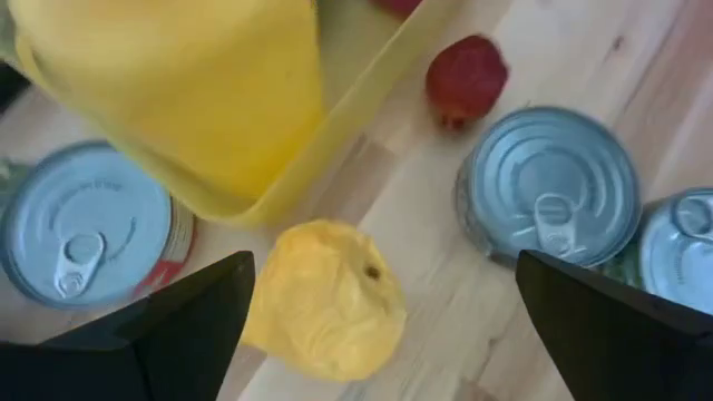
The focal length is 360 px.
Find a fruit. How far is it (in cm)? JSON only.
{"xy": [466, 77], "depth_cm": 18.9}
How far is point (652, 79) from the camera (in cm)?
23.0
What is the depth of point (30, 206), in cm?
17.5
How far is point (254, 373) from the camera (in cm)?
18.8
